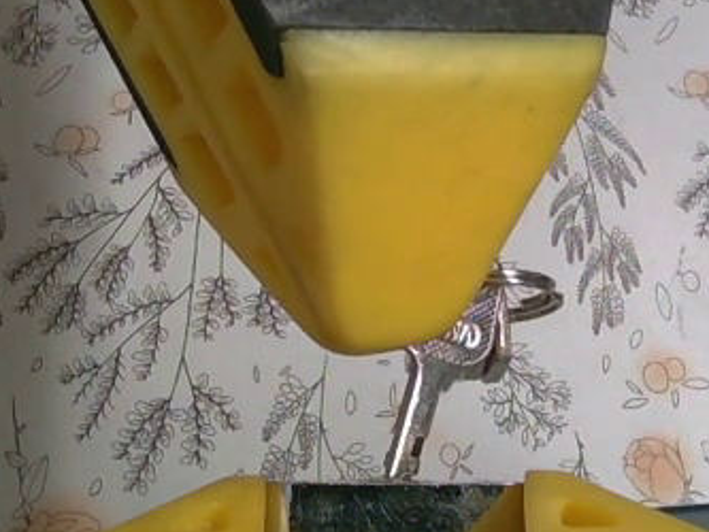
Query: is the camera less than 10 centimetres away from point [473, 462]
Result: No.
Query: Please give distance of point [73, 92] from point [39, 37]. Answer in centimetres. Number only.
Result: 2.4
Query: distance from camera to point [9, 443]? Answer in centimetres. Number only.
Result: 22.6
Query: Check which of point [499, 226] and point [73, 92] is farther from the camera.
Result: point [73, 92]
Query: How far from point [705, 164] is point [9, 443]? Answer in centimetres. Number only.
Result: 22.1
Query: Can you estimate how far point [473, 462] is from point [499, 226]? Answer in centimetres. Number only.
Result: 15.3
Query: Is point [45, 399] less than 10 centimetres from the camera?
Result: No.
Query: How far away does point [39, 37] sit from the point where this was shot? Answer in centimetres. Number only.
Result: 26.4
